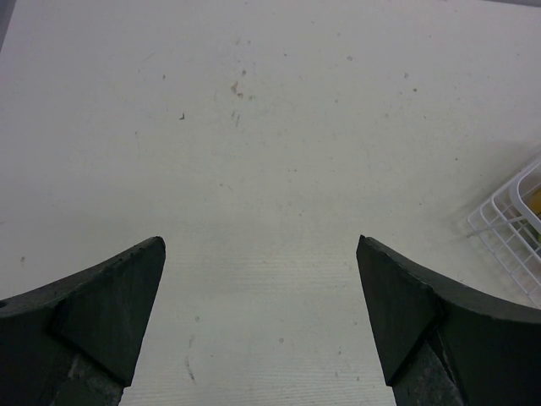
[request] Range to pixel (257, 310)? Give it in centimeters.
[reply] 35.7 centimeters
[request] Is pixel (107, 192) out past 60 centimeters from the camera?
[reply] no
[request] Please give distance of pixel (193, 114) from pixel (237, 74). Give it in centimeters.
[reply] 8.7 centimeters
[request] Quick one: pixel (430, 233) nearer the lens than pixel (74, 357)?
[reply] no
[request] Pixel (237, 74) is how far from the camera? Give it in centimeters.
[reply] 45.0 centimeters
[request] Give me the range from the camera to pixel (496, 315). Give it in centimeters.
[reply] 6.4 centimeters
